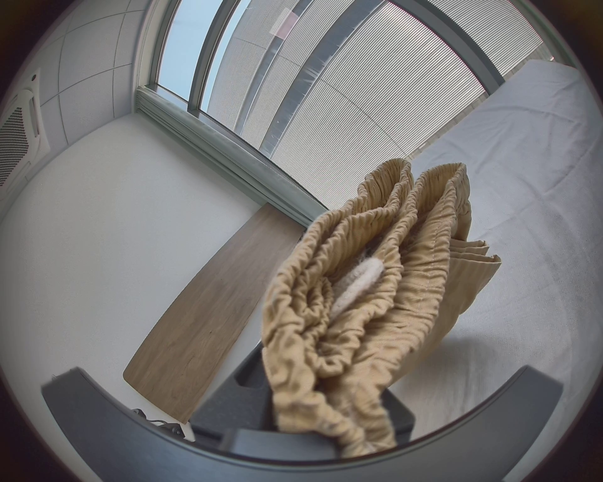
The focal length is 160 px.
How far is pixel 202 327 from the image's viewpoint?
701 millimetres

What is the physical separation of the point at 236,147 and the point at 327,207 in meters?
0.82

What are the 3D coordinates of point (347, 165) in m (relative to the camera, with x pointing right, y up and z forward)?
(0.300, 0.490, 0.978)

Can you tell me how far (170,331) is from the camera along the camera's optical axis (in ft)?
2.01

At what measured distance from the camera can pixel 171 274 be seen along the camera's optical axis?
0.78 metres

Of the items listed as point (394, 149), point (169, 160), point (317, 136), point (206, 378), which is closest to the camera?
point (206, 378)

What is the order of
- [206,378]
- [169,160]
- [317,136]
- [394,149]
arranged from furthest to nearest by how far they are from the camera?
[169,160] → [317,136] → [394,149] → [206,378]

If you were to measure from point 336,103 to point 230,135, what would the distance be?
2.850ft

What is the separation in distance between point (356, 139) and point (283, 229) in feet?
2.65

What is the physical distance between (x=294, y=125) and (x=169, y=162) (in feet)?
3.57

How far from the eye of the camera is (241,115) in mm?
1011

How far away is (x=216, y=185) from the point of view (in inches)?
48.23

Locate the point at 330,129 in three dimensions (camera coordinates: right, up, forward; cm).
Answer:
(18.1, 68.2, 86.9)

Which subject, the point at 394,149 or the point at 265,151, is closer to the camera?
the point at 394,149

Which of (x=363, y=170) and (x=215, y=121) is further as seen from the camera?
(x=215, y=121)

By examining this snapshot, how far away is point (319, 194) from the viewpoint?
47.34 inches

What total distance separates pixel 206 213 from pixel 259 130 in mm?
724

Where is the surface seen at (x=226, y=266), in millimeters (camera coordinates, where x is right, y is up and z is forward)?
(-452, -152, 925)

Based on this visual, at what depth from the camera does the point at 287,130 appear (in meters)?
0.97

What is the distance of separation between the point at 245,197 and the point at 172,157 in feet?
2.56

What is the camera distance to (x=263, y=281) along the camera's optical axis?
0.99 m

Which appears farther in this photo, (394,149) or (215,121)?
(215,121)

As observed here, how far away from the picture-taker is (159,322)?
2.000 feet
